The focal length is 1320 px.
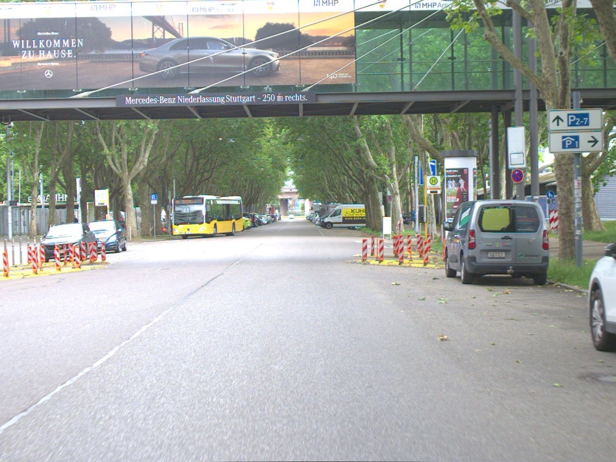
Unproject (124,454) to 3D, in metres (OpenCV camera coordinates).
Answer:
(-1.17, 1.42, 8.45)

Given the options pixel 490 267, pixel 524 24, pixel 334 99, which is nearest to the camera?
pixel 490 267

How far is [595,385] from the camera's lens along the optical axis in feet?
39.2

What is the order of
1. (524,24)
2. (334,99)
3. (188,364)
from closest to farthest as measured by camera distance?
1. (188,364)
2. (524,24)
3. (334,99)

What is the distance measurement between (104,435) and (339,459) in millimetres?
1804

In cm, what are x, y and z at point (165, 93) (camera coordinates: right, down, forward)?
(-436, -418, 4033)

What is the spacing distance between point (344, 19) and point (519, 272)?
1531 cm

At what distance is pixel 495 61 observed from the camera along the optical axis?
133ft

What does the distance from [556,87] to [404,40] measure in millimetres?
7524

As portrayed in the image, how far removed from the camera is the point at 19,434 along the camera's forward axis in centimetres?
927

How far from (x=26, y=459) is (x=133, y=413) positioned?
6.36 ft

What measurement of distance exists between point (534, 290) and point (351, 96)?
49.2 ft

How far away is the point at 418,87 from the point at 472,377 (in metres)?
28.7

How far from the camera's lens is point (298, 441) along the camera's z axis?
893 centimetres

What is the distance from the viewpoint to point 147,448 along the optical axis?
8.66 metres

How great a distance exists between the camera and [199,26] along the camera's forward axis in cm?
4041

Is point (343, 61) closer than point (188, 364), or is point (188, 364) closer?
point (188, 364)

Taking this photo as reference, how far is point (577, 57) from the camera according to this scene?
107ft

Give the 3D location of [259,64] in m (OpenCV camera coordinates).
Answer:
(-1.49, -5.06, 40.41)

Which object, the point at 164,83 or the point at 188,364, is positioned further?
the point at 164,83

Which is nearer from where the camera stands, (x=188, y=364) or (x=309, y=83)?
(x=188, y=364)

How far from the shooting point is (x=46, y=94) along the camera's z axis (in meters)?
40.6

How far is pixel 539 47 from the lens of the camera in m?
39.9
